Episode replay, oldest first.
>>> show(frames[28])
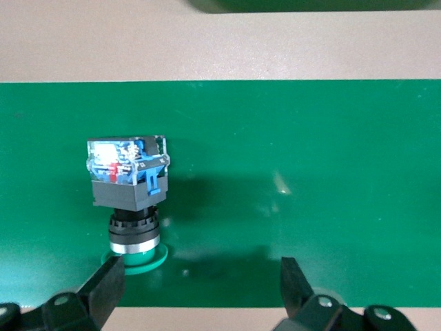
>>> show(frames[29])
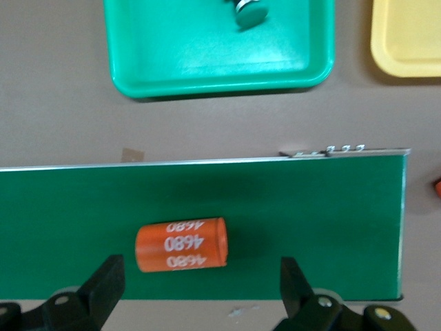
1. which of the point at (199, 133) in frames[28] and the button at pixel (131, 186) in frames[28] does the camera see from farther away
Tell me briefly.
I think the point at (199, 133) in frames[28].
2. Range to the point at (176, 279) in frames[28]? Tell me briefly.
It's about 6.9 inches away.
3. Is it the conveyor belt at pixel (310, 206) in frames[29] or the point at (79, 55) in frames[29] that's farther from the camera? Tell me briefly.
I'd go with the point at (79, 55) in frames[29].
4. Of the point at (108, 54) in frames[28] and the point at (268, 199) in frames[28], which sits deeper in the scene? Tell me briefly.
The point at (108, 54) in frames[28], by depth.
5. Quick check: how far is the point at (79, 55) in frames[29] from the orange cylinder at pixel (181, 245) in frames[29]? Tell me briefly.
I'd say 10.6 inches.
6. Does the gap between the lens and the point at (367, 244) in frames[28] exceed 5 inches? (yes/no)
Yes
